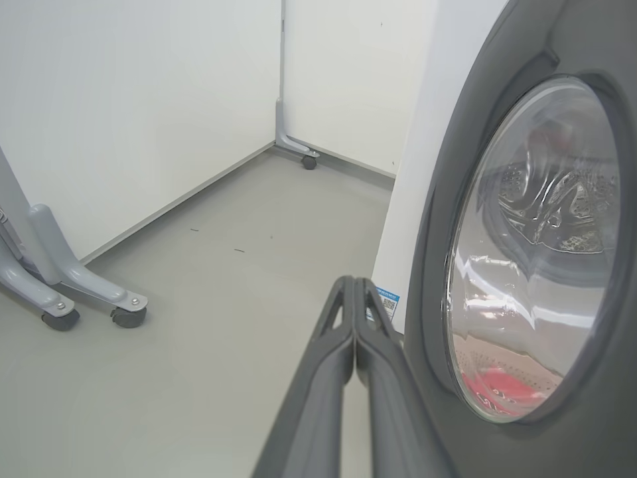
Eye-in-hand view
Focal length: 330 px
Please identify which of the point at (403,253) and the point at (97,221) is nearest the camera.
(a) the point at (97,221) (b) the point at (403,253)
b
distance camera the point at (174,241)
(a) 201.6 centimeters (b) 99.2 centimeters
b
Depth reading at the point at (387,156)?
(a) 235.6 centimeters (b) 116.3 centimeters (c) 57.4 centimeters
b
So how far away from us is the point at (108,70) in this picture?
(a) 36.6 centimeters (b) 18.4 centimeters (c) 145.3 centimeters (d) 72.9 centimeters
d
